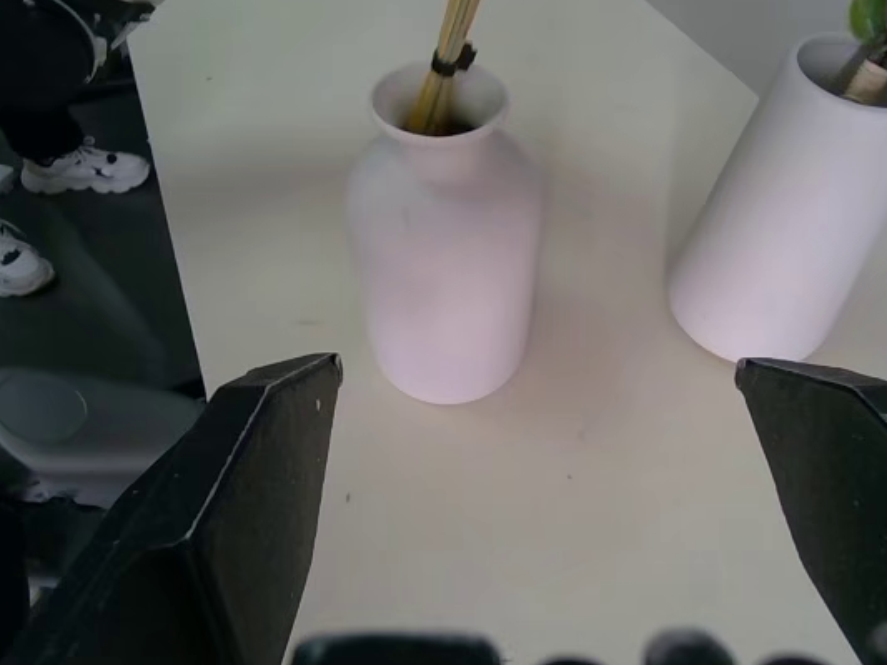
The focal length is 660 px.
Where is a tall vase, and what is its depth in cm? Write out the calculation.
Location: (802, 211)
Opposite edges: (729, 159), (876, 237)
Size in the image = sqrt((876 - 729)**2 + (237 - 159)**2) = 166 px
Real size ~ 6.6 cm
Distance = focal length * real size / size in the image = 660 * 6.6 / 166 = 26.2 cm
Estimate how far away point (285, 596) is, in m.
0.08
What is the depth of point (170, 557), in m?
0.06
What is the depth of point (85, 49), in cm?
27.4
